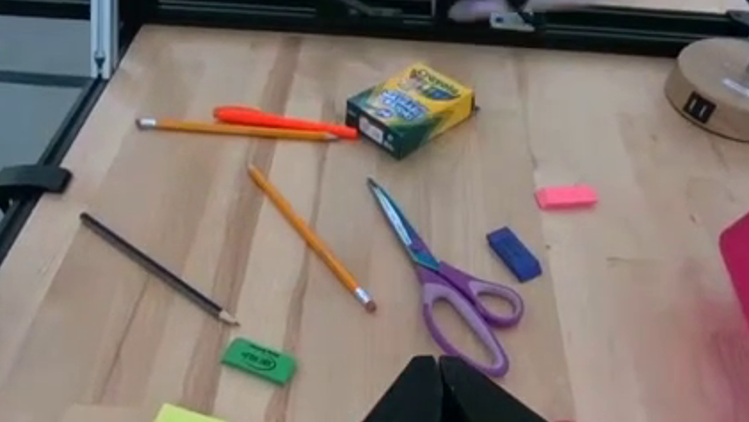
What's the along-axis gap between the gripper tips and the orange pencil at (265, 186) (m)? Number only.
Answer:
0.39
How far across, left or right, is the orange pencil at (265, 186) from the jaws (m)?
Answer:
0.10 left
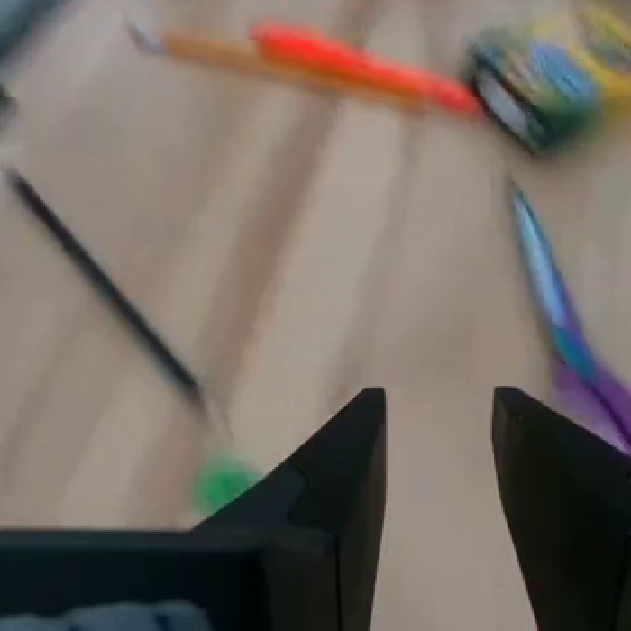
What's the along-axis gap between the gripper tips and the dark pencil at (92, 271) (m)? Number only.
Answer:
0.15
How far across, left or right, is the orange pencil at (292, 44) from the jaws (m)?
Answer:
0.06 left
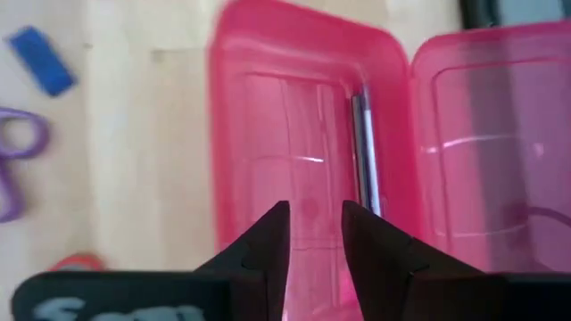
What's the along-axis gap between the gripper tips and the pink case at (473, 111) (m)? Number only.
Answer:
0.13
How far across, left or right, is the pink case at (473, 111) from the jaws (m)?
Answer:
0.14 right
